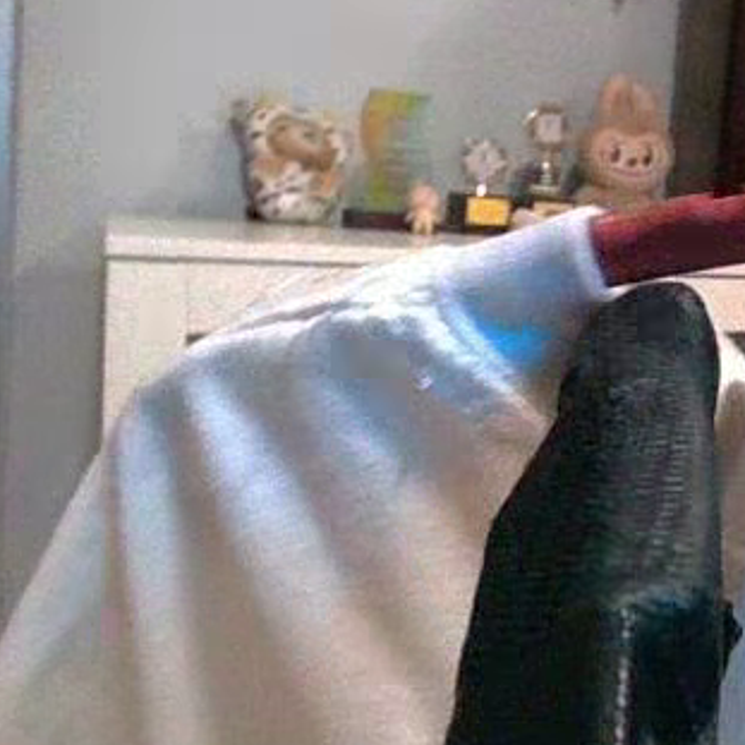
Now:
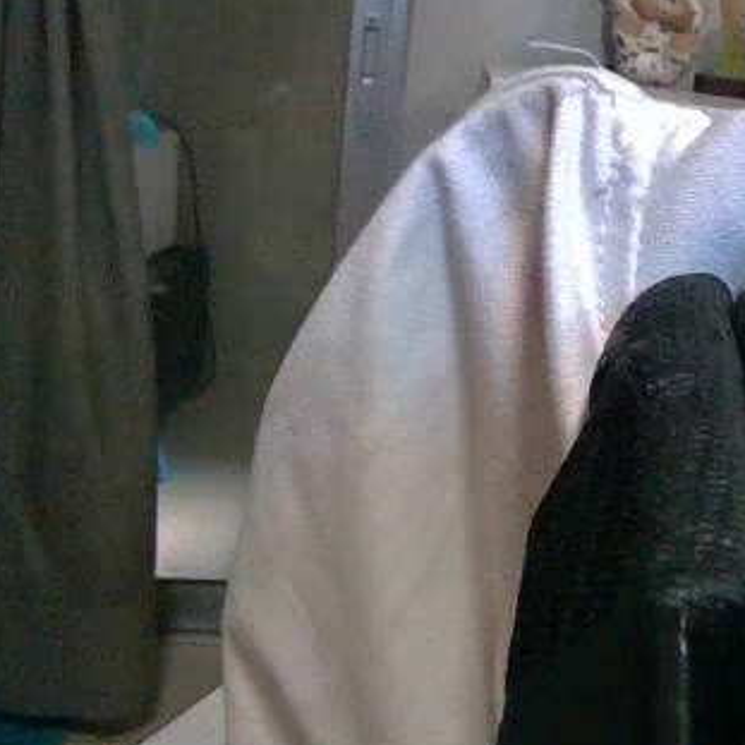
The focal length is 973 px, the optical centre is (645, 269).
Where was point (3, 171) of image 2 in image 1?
out of view
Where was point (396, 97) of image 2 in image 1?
[3, 260]
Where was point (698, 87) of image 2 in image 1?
[346, 222]
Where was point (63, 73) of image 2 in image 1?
out of view
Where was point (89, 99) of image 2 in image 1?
out of view
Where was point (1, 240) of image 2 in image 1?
out of view
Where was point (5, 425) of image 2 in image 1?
out of view
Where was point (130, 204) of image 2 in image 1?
out of view
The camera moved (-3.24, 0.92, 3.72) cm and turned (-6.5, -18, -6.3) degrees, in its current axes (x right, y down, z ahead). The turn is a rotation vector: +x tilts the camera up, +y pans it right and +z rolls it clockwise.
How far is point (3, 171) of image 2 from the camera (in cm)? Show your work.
Match in image 1: out of view, so can't triangulate
Depth ≈ 98.4 cm
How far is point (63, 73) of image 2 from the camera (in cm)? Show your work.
Match in image 1: out of view, so can't triangulate
Depth ≈ 97.2 cm
